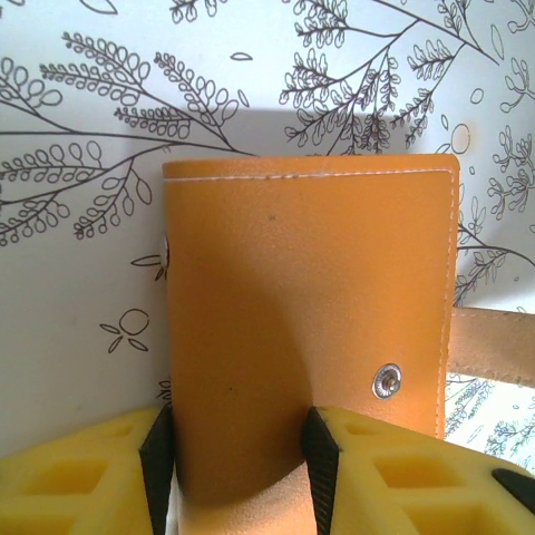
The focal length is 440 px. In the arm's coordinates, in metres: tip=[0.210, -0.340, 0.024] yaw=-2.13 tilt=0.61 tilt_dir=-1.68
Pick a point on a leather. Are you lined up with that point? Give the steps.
Leather: at (312, 264)
Going straight down, the gripper lands at: (239, 427)
Gap right in the picture ≈ 0.013 m
Gap up in the picture ≈ 0.035 m
Picture right, in the arm's axes = (cos(yaw), sin(yaw)) = (cos(-2.13), sin(-2.13)) = (-0.531, -0.848)
Picture up, in the arm's axes = (-sin(yaw), cos(yaw)) = (0.848, -0.531)
Move = gap right · picture right + gap up · picture up = 0.013 · (-0.531, -0.848) + 0.035 · (0.848, -0.531) = (0.023, -0.030) m
New position = tip + move = (0.210, -0.340) + (0.023, -0.030) = (0.233, -0.370) m
Distance to move = √(0.023² + (-0.030)²) = 0.038 m
Lined up (within 0.02 m)? 0.038 ≥ 0.02, so no
